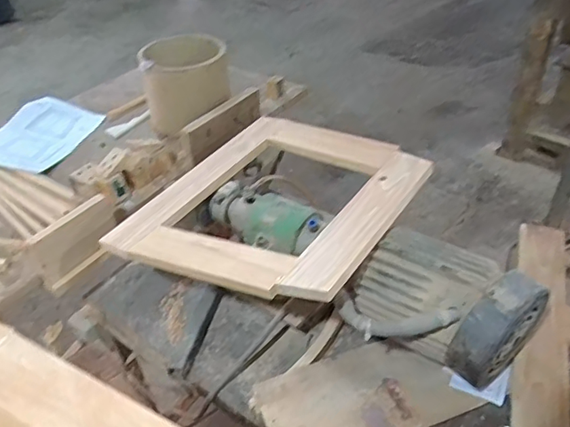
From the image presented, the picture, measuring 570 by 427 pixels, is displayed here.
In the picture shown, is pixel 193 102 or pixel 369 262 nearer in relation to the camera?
pixel 369 262

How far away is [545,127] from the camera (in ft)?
8.149

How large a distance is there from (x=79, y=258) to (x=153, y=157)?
0.275 metres

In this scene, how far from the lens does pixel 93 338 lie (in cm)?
104.5

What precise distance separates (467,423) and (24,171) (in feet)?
3.418

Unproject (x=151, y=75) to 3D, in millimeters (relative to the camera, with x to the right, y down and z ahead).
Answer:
(-320, -332, 1246)

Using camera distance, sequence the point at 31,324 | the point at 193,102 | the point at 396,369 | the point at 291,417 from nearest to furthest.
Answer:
the point at 291,417
the point at 396,369
the point at 193,102
the point at 31,324

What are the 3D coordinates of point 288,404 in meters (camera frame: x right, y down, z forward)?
(0.006, 0.294, 0.800)

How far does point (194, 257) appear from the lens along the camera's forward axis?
0.806 meters

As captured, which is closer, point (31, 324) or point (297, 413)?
point (297, 413)

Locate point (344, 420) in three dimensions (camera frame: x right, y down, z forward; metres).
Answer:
(0.090, 0.314, 0.788)

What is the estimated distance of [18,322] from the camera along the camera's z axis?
2021 millimetres

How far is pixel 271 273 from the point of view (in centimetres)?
74.4

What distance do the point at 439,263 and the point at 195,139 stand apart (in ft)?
2.084

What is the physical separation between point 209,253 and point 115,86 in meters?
0.918

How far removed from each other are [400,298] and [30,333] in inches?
69.94

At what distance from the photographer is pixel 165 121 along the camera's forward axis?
1330 mm

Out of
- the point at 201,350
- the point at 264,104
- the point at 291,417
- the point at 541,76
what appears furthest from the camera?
the point at 541,76

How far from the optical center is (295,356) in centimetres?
94.4

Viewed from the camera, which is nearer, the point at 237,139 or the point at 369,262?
the point at 369,262

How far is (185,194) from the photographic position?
0.961 m

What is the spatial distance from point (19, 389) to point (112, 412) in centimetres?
11.2

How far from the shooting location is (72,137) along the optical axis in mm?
1341
